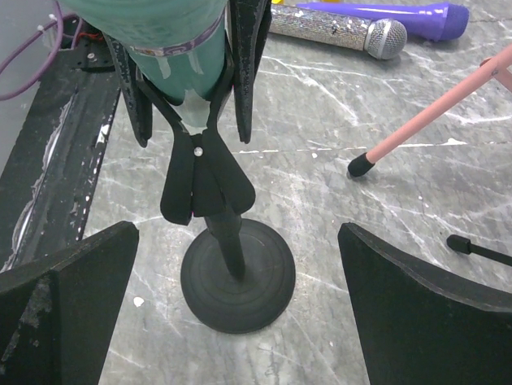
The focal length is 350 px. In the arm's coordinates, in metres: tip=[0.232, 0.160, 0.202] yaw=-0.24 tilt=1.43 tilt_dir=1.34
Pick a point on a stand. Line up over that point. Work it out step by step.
Stand: at (263, 289)
Spot straight below the gripper: (258, 323)
Offset right in the image ≈ 0.005 m
Offset up in the image ≈ 0.029 m
Image right, in the arm's axes = (cos(yaw), sin(yaw)) = (cos(-0.24), sin(-0.24)) = (0.971, -0.238)
Image up, in the arm's axes = (-sin(yaw), cos(yaw)) = (0.238, 0.971)
Move = offset right * image right + offset up * image up = 0.005 * (0.971, -0.238) + 0.029 * (0.238, 0.971) = (0.012, 0.027) m
Goal = tip + move = (0.232, 0.160) + (0.012, 0.027) = (0.244, 0.187) m
Length of the move = sqrt(0.012^2 + 0.027^2) = 0.030 m
Lined up before the move (within 0.02 m)? 0.030 >= 0.02, so no
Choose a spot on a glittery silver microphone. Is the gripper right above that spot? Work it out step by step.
Glittery silver microphone: at (336, 24)
Spot straight below the gripper: (258, 323)
Offset right in the image ≈ 0.113 m
Offset up in the image ≈ 0.372 m
Image right, in the arm's axes = (cos(yaw), sin(yaw)) = (cos(-0.24), sin(-0.24)) = (0.971, -0.238)
Image up, in the arm's axes = (-sin(yaw), cos(yaw)) = (0.238, 0.971)
Move = offset right * image right + offset up * image up = 0.113 * (0.971, -0.238) + 0.372 * (0.238, 0.971) = (0.198, 0.334) m
Goal = tip + move = (0.232, 0.160) + (0.198, 0.334) = (0.430, 0.494) m
Length of the move = sqrt(0.198^2 + 0.334^2) = 0.388 m
Lined up (within 0.02 m)? 0.388 >= 0.02, so no
